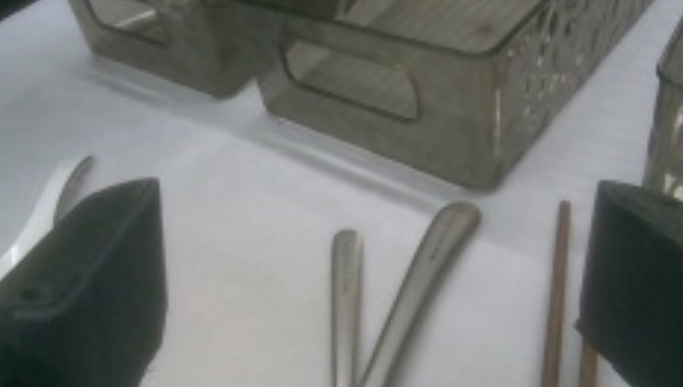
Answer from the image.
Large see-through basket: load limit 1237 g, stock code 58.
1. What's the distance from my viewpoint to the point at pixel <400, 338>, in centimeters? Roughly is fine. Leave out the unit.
24
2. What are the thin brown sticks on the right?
Chopsticks, by the look of them
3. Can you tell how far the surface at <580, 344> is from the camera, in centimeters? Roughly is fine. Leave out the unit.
24
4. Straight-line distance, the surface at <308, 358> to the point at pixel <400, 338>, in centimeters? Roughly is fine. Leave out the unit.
4
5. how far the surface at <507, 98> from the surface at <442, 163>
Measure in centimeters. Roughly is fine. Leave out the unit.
5
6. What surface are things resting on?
They are resting on a plain white surface.
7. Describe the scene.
Two metal utensil handles lie near the middle of a white surface, with thin brown sticks to the right and a white, curved item at the left. Behind them are see-through, greyish plastic baskets with cut-out handles. Two dark gripper fingers show at the lower left and right edges.
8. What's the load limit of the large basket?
The large basket's load limit is 1237 g.
